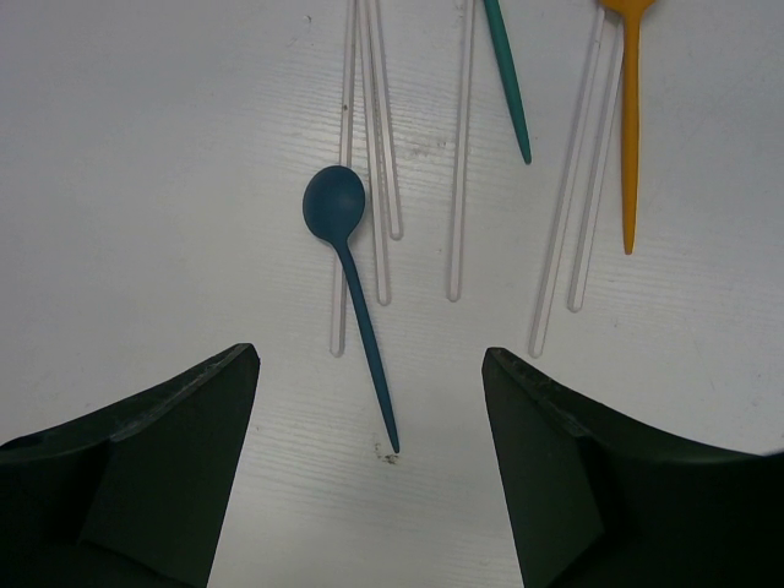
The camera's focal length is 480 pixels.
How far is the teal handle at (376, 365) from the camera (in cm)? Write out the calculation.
Real size ≈ 12.7 cm
Endpoints: (342, 245), (399, 447)
Size in pixels = √((399 − 342)² + (447 − 245)²) = 210 px
Distance = focal length × real size ÷ size in pixels = 480 × 12.7 ÷ 210 = 29.0 cm
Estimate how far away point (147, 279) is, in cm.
29.5
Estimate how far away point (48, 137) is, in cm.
29.5
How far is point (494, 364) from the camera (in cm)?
13.6
